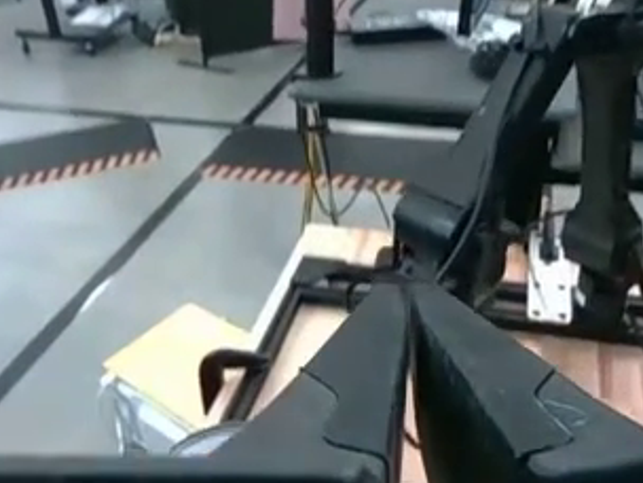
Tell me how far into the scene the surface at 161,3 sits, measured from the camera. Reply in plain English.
The distance between the lens and the surface at 161,3 is 4.766m.
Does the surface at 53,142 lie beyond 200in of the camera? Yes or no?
no
